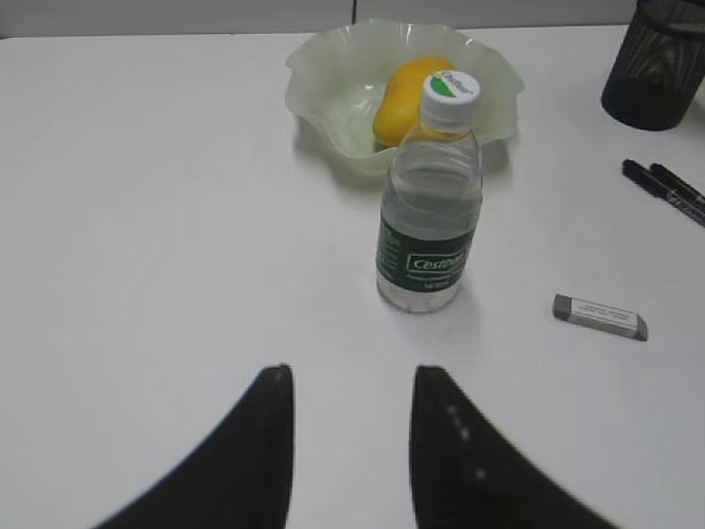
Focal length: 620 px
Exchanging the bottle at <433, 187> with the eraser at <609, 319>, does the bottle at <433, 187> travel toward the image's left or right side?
right
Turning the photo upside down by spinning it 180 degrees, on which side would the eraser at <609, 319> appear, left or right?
left
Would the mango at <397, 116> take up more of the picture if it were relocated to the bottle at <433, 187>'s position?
yes
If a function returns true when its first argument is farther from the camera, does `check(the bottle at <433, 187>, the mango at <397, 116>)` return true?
no
